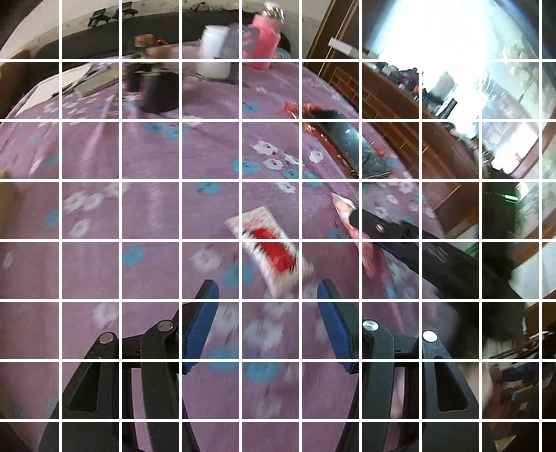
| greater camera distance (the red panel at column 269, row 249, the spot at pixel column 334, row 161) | spot at pixel column 334, row 161 |
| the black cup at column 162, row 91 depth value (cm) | 20.6 |
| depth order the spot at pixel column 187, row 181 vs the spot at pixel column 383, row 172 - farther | spot at pixel column 383, row 172 |
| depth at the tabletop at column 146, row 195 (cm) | 16.5 |
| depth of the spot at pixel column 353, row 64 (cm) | 84.5 |
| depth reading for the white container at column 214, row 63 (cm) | 28.7 |
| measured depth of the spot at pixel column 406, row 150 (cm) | 71.1 |
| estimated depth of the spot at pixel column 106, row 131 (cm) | 18.4 |
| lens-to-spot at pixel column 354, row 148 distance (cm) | 28.7 |
